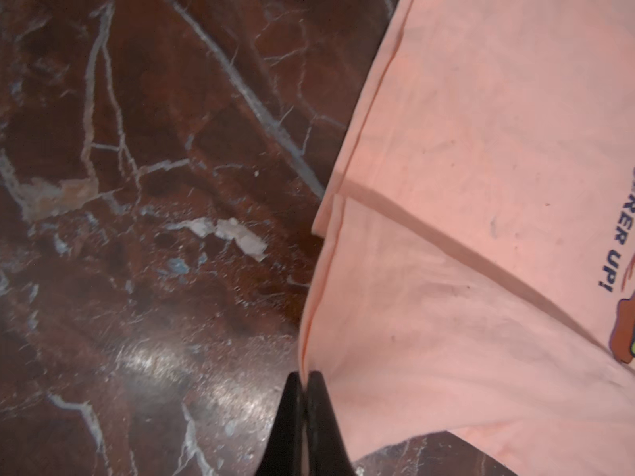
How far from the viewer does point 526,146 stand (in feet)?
0.657

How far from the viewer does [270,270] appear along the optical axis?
0.516 ft

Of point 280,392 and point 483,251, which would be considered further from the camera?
point 483,251

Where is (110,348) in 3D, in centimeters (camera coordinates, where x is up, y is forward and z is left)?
(-5.4, 13.5, 10.9)

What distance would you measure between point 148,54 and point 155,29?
13 mm

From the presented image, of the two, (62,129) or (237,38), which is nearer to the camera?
(62,129)

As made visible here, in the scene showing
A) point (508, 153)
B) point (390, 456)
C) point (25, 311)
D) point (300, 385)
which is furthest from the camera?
point (508, 153)

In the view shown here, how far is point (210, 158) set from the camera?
149 millimetres

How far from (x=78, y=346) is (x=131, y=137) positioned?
0.346ft

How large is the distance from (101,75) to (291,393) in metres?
0.172

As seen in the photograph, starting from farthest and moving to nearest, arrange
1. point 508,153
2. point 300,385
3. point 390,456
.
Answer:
point 508,153, point 390,456, point 300,385

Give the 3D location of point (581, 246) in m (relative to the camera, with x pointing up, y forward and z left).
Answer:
(-0.006, 0.213, -0.201)

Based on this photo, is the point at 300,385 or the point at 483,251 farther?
the point at 483,251

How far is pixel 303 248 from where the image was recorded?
162 millimetres

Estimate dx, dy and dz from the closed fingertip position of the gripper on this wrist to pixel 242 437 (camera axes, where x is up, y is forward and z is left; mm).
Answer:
(-57, 58, 38)

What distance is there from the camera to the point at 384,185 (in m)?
0.174

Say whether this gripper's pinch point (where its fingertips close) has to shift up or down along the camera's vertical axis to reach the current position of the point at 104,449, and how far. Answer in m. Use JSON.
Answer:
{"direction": "down", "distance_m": 0.053}

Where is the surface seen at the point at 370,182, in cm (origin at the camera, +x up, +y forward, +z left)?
(3.3, 17.3, -3.3)

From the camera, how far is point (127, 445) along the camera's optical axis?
137mm

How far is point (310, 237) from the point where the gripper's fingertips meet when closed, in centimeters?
8.6

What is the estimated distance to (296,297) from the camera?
0.528 ft

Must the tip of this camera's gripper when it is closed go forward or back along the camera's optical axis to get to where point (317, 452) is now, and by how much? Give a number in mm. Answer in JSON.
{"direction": "back", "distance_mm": 33}

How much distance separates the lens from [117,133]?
137 mm

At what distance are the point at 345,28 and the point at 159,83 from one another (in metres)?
0.117

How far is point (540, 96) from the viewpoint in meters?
0.204

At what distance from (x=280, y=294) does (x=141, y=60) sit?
0.143m

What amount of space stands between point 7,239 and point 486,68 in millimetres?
302
